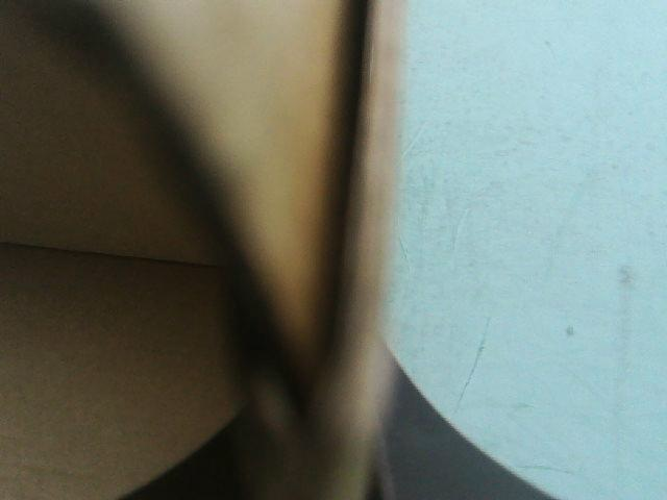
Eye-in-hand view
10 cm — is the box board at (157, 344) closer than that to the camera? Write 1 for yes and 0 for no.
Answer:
0
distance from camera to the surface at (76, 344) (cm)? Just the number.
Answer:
21.5
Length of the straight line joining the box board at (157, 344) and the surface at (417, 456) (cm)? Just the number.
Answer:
16.8
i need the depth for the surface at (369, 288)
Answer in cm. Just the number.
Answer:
22.7
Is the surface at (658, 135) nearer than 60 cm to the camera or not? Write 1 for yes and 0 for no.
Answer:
1
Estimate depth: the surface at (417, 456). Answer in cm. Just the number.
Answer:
6.9
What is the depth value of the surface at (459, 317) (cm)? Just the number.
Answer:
21.8
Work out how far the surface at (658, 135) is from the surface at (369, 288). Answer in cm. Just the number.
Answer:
16.7
